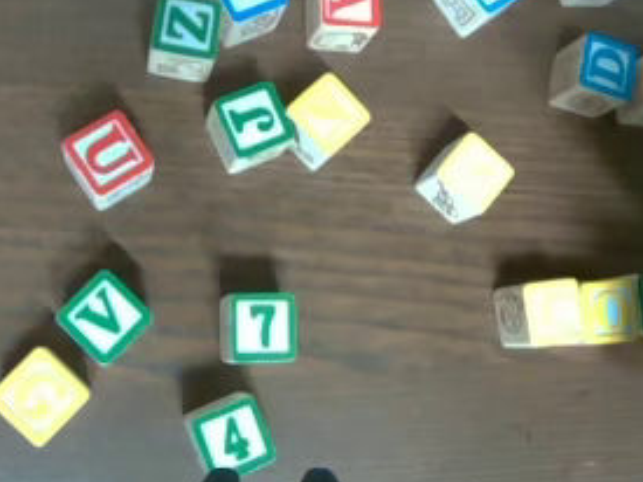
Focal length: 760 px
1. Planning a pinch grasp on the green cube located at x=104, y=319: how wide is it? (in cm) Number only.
3.1
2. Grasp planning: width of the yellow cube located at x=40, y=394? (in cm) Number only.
3.2
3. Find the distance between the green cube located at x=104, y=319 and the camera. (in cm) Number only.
32.1
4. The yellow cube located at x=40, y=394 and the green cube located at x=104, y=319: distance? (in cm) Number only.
4.0
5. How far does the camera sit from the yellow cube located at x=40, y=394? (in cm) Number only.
31.2
